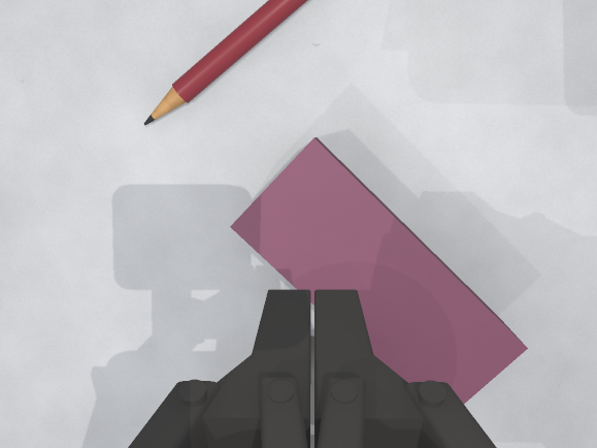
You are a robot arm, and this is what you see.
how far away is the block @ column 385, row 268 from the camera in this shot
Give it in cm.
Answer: 21
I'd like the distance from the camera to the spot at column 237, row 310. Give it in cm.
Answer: 25
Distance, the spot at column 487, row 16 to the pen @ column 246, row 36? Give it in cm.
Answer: 10
